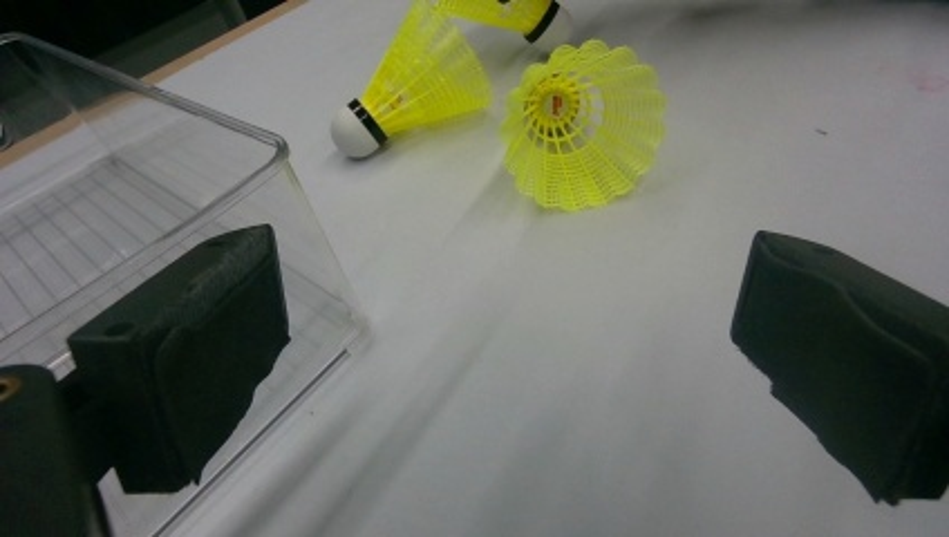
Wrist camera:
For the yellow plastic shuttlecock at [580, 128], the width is 0.065 m.
